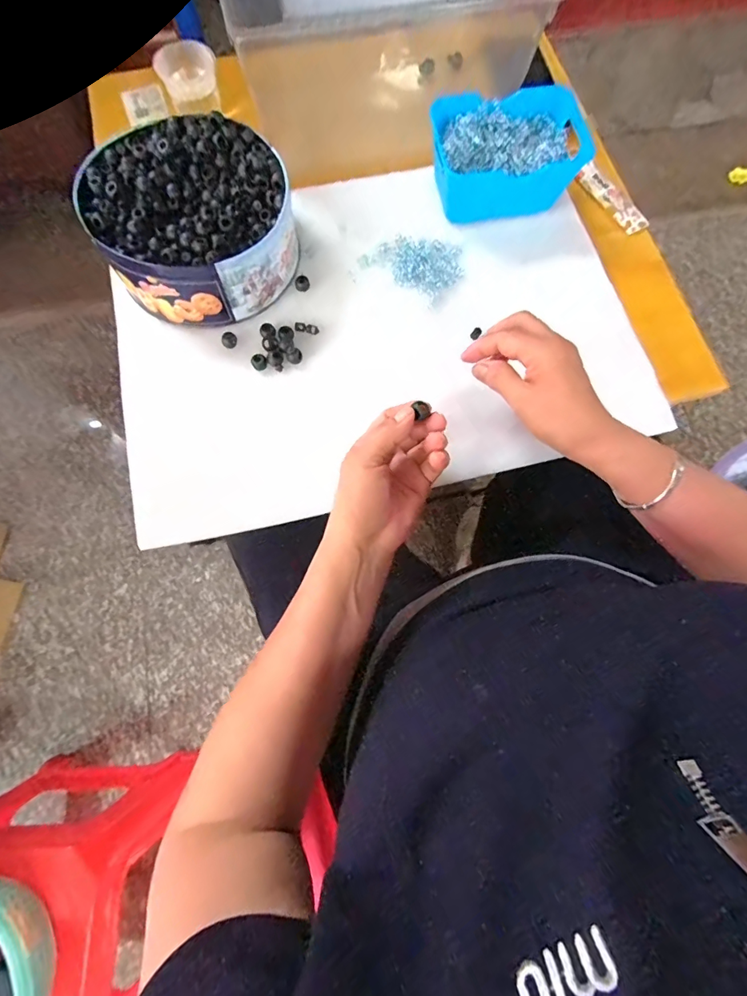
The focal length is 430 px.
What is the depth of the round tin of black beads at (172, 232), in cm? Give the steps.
Edge pixels: (76, 216), (293, 216)
Physical span ≈ 21.7 cm
Apparent span = 293 - 76 = 217 px
Distance = focal length * physical span / apparent span = 430 * 21.7 / 217 = 43.0 cm
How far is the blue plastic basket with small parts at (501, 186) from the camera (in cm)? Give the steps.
Edge pixels: (433, 152), (595, 152)
Physical span ≈ 17.5 cm
Apparent span = 595 - 433 = 162 px
Distance = focal length * physical span / apparent span = 430 * 17.5 / 162 = 46.5 cm
